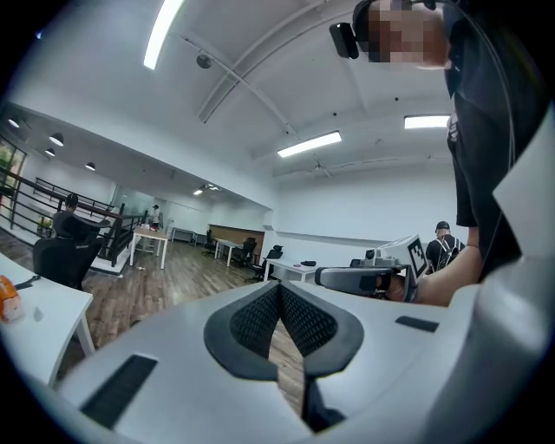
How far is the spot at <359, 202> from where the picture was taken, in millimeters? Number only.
2700
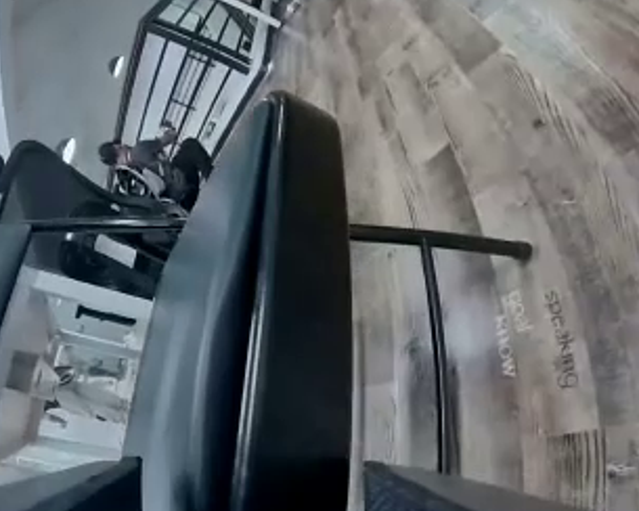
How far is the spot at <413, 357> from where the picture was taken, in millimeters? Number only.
531
